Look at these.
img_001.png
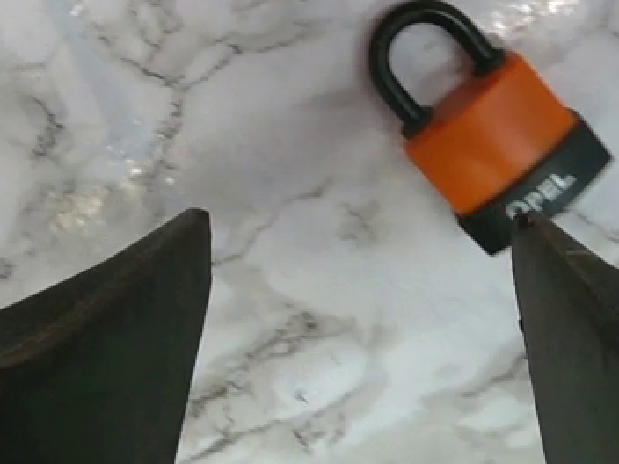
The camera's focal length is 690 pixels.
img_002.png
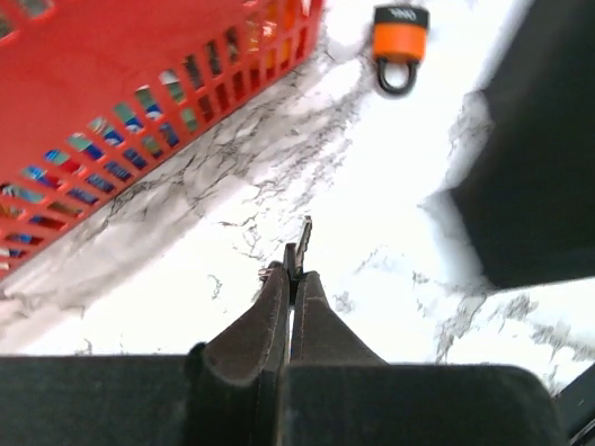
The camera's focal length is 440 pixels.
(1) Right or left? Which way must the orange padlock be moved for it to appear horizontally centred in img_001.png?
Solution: left
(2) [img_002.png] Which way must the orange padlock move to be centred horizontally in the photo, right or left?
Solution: left
